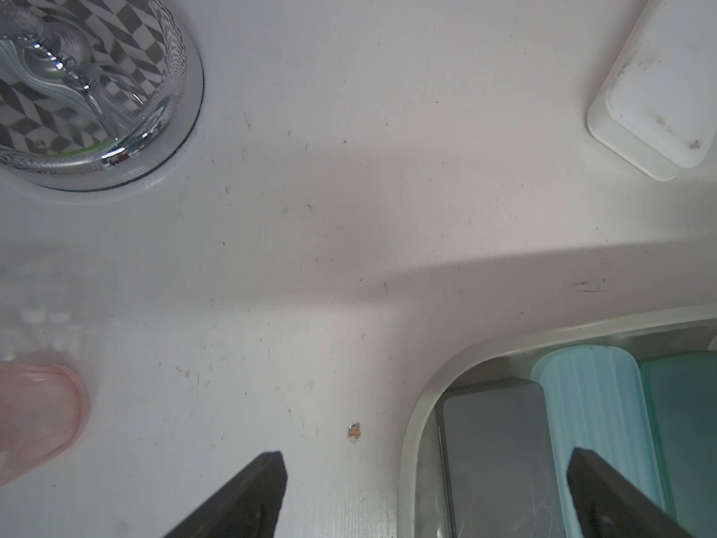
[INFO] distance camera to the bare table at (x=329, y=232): 226 millimeters
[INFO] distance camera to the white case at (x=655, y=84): 206 millimeters
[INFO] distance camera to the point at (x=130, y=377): 217 millimeters
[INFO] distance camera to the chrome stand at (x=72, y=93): 229 millimeters
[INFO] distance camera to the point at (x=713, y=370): 168 millimeters
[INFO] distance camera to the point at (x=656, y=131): 200 millimeters
